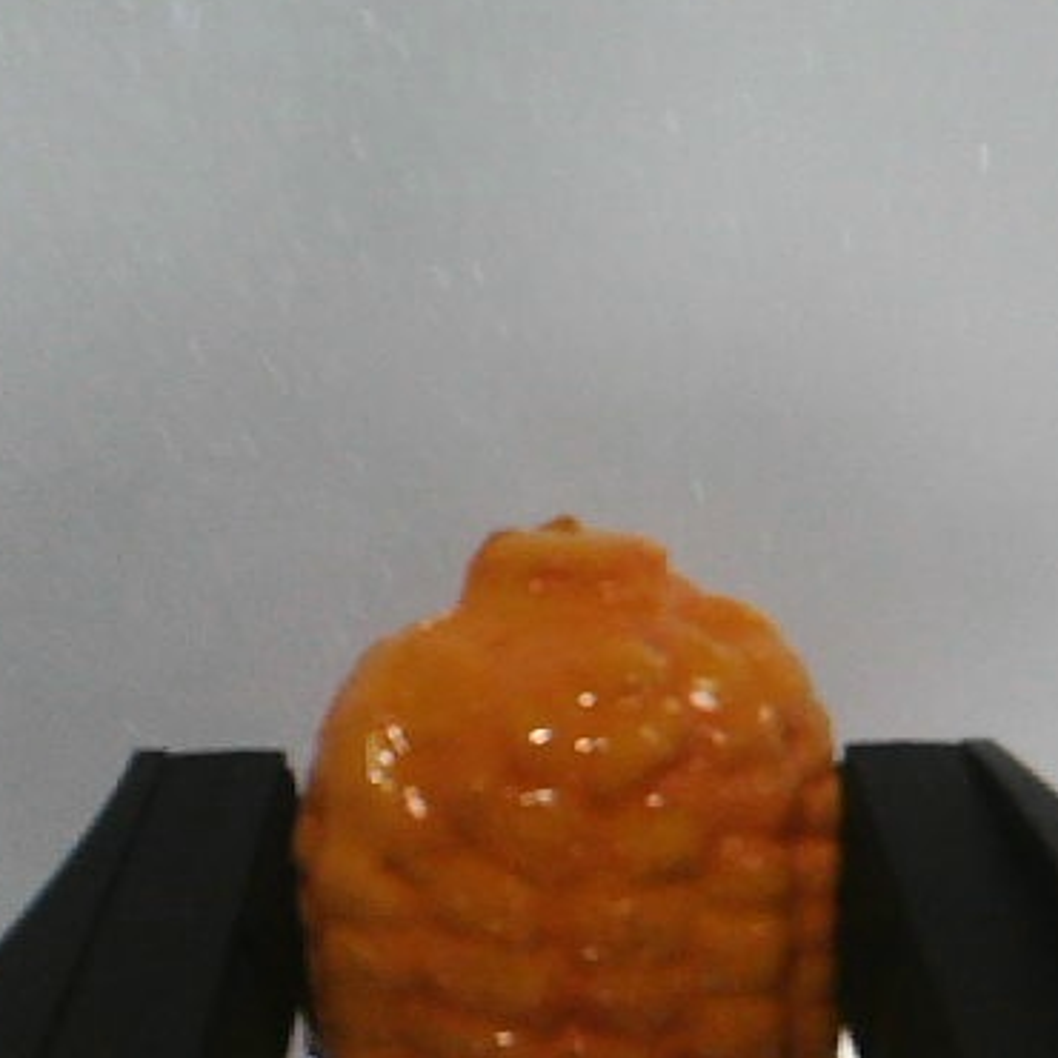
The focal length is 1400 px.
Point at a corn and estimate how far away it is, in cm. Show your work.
Pixel: (567, 824)
Endpoints: (298, 856), (836, 856)
Apparent size = 836 - 298 = 538 px
Actual size: about 4.0 cm
Depth = focal length * actual size / apparent size = 1400 * 4.0 / 538 = 10.4 cm
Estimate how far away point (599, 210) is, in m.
0.177
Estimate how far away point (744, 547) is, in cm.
17.5
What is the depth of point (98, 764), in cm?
17.3
